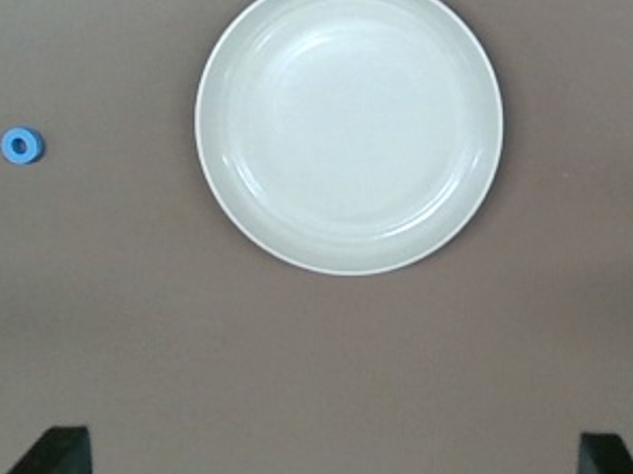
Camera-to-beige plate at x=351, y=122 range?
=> 0.548 meters
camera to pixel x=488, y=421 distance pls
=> 0.601 meters
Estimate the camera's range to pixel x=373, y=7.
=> 0.521 meters
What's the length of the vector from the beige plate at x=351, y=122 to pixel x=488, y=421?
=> 0.238 meters
